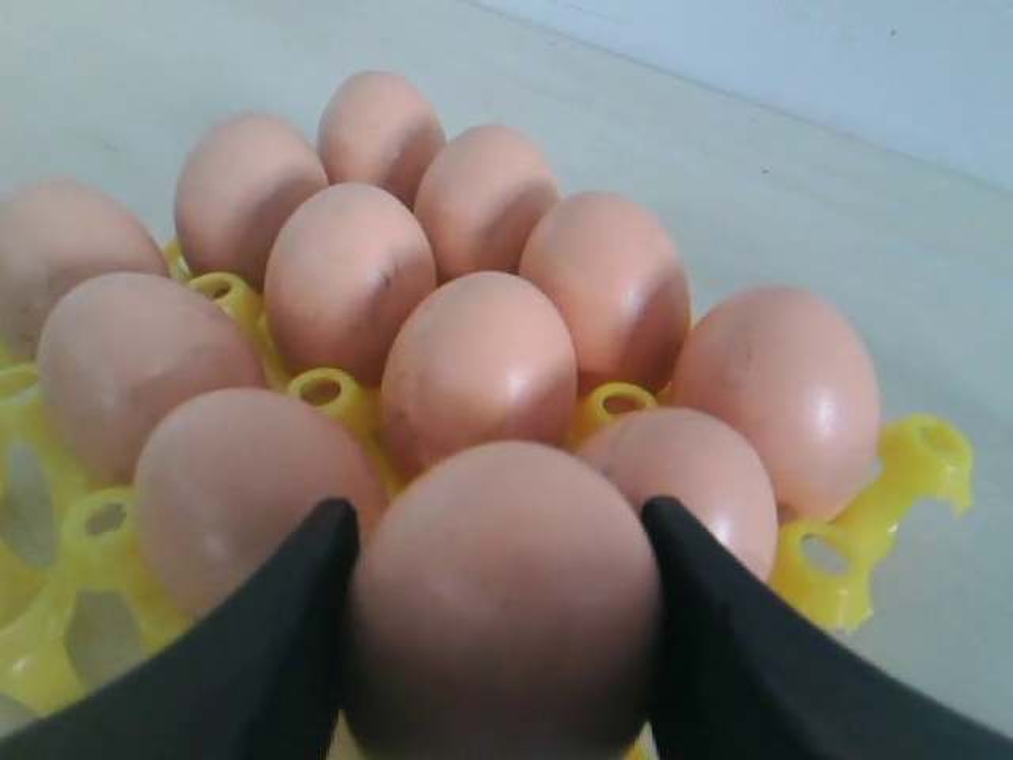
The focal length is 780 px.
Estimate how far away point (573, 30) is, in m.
0.429
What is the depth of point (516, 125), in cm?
36.0
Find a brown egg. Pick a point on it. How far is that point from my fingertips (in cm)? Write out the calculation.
Where the fingertips would meet: pixel (500, 554), depth ≈ 12.0 cm
Brown egg: pixel (771, 363), depth ≈ 15.4 cm
Forward = object depth − fingertip depth = 15.4 − 12.0 = 3.4 cm
Right of the fingertips ≈ 5.3 cm
Down from the fingertips ≈ -2.9 cm
Straight-line distance = √(forward² + right² + down²) = √(3.4² + 5.3² + (-2.9)²) = 6.9 cm
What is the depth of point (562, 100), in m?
0.379
